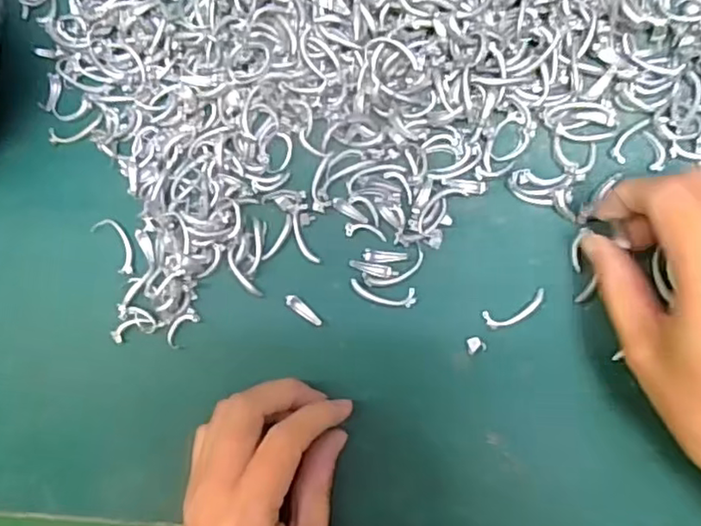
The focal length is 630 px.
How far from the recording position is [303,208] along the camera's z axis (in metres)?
0.302

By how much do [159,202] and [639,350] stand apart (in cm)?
21.4

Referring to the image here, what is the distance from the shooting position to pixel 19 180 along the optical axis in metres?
0.308

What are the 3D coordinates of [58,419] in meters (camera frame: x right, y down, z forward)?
(-0.146, 0.078, 0.298)

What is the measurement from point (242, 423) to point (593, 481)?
0.153m

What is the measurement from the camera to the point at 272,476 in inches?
9.59

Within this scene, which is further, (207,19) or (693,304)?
(207,19)

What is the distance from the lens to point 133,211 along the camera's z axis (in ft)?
0.991

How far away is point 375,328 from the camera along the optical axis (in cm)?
29.9

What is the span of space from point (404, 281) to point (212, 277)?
0.302 ft

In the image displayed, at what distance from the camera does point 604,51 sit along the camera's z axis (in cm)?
30.5

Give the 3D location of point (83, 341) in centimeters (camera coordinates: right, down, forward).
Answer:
(-13.3, 3.9, 30.0)

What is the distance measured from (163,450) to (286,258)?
0.109 metres

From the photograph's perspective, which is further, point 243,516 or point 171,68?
point 171,68

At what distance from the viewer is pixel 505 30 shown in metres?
0.308

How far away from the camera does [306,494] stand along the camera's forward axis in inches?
10.64

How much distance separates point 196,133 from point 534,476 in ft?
0.730

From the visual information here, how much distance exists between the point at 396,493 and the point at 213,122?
19.5 centimetres

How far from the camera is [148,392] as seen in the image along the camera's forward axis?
295 millimetres

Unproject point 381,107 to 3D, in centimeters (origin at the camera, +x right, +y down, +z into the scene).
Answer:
(1.4, -7.4, 30.2)
